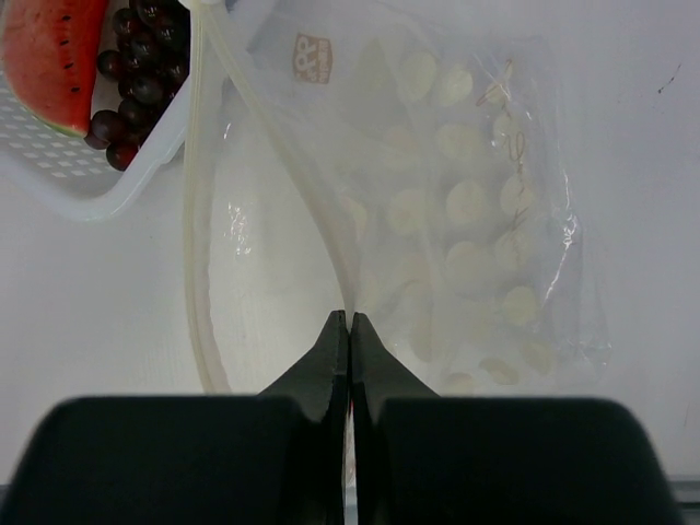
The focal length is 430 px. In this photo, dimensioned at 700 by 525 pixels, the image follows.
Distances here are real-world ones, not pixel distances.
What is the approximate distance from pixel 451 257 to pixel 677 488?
260 mm

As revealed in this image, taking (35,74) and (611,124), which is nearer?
(35,74)

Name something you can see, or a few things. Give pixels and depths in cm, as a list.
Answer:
- zip-top bag (469, 220): 31.5 cm
- white perforated tray (98, 186): 26.0 cm

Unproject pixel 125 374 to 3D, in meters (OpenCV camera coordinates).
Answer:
(-0.194, 0.091, 0.359)

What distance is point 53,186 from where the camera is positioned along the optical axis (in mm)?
241

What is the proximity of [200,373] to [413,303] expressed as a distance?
183 mm

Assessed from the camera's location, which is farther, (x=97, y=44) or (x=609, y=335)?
(x=609, y=335)

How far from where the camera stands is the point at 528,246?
1.037ft

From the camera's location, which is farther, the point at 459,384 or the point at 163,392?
the point at 163,392

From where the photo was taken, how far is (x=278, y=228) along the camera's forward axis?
1.084ft

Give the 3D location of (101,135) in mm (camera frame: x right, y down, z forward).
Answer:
(-166, -87, 277)

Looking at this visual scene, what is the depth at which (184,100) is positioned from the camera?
0.230 m

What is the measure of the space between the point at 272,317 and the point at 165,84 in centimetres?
18.4

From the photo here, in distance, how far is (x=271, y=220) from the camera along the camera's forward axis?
12.98 inches

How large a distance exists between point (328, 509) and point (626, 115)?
1.124ft

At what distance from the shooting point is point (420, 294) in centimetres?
32.0

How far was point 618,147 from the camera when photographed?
0.308 metres

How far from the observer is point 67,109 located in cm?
26.9
